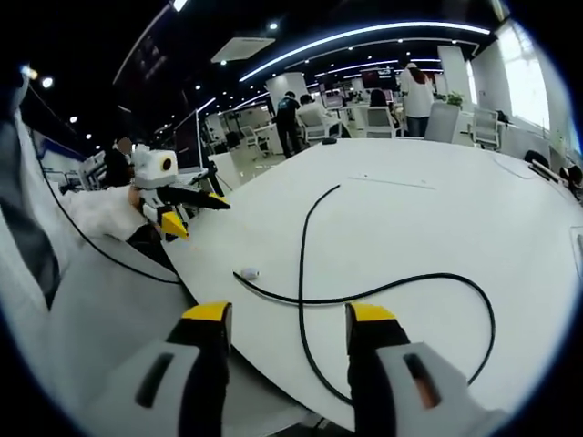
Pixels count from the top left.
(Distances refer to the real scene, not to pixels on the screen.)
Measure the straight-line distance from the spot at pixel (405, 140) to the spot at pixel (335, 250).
90.6 centimeters.
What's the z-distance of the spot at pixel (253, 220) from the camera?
54.3 centimeters.
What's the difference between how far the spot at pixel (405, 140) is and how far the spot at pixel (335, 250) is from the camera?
51.1 centimeters.
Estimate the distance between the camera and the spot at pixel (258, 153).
445.6 centimeters.
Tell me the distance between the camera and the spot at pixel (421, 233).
32.2 centimeters.
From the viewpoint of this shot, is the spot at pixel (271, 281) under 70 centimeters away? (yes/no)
Yes.
